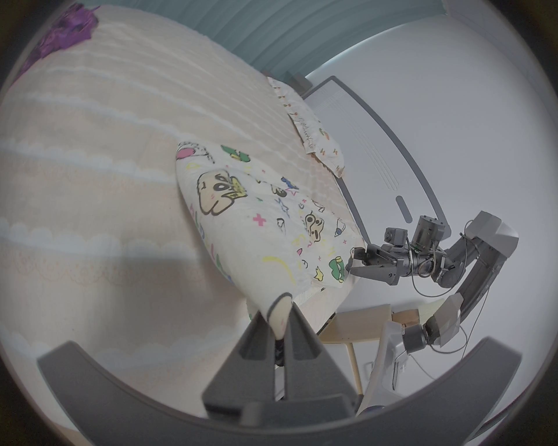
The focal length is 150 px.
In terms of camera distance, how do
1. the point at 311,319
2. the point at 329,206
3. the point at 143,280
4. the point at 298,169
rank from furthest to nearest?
the point at 329,206
the point at 298,169
the point at 311,319
the point at 143,280

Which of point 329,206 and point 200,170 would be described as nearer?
point 200,170

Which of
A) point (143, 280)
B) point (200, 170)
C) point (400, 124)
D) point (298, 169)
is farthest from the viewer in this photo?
point (400, 124)

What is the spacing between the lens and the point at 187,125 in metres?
0.170

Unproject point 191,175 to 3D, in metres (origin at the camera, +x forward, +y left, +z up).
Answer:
(0.111, 0.071, 0.039)

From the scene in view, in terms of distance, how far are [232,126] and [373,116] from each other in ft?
3.328

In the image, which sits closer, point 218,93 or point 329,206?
point 218,93

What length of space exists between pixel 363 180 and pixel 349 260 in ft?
2.378

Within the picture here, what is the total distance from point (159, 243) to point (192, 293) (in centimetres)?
4.9

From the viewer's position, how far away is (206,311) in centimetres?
10.8

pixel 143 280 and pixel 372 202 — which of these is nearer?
pixel 143 280

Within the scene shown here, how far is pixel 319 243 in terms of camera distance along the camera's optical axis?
217 millimetres

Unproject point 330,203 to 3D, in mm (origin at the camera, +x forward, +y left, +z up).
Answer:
(513, -183, 69)

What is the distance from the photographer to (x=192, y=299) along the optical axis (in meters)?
0.104

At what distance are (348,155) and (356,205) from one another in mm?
333

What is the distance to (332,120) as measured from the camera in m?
0.936

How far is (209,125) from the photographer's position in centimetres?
20.3

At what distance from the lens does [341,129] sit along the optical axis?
89.2cm

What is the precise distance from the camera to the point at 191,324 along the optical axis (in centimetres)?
9.4

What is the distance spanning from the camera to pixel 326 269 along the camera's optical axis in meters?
0.210

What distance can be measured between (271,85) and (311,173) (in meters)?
0.784

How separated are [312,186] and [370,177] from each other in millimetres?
557

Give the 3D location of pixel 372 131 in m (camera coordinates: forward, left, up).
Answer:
(0.762, -0.592, 0.574)
